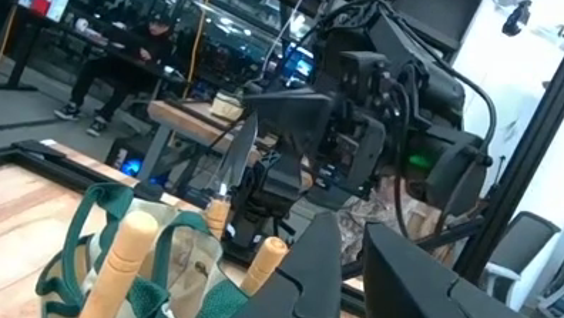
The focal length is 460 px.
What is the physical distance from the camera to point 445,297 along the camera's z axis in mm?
69

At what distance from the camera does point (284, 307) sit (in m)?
0.066

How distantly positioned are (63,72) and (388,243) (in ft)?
14.582

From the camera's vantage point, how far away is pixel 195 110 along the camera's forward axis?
2247 millimetres

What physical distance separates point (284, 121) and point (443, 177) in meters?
0.154

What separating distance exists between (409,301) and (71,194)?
75.9 centimetres

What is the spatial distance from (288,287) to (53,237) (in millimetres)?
599

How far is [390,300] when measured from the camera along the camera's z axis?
0.077m

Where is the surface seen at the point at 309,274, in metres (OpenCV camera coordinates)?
(0.005, 0.019, 0.076)

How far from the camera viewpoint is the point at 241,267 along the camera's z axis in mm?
762

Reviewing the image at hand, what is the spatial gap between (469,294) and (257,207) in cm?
71.3

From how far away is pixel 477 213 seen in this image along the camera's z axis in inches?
30.13

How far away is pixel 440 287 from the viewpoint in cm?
7.2

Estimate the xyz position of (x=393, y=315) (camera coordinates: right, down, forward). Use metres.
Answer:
(0.019, 0.026, 0.075)

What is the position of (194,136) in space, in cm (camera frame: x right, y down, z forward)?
(-36.5, -9.6, 198.9)

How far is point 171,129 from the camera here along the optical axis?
6.651 feet

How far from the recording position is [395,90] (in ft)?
1.358

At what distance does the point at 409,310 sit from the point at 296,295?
1.7 cm
